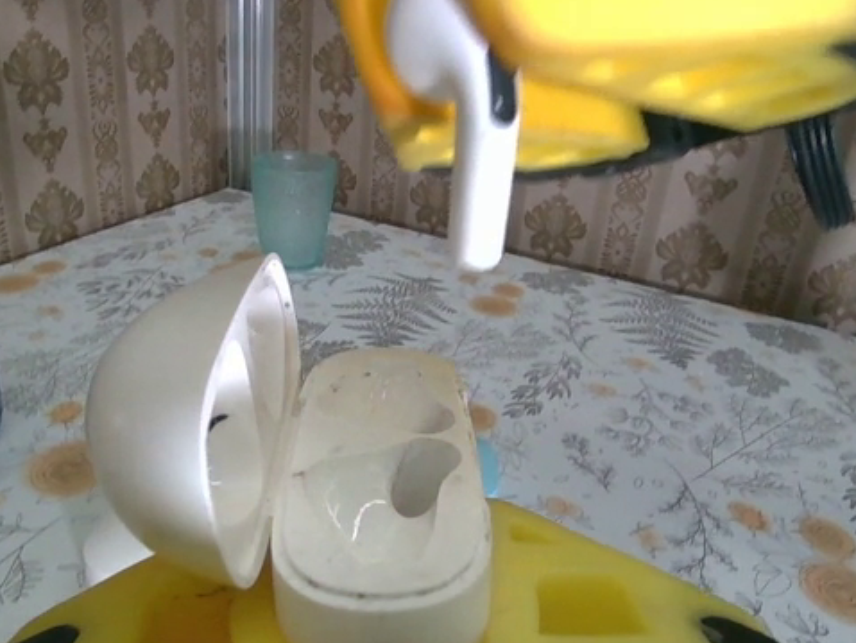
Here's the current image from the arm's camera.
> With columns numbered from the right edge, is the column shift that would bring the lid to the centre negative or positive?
negative
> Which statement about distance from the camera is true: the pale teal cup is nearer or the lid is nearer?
the lid is nearer
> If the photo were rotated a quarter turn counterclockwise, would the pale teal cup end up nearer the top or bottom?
bottom
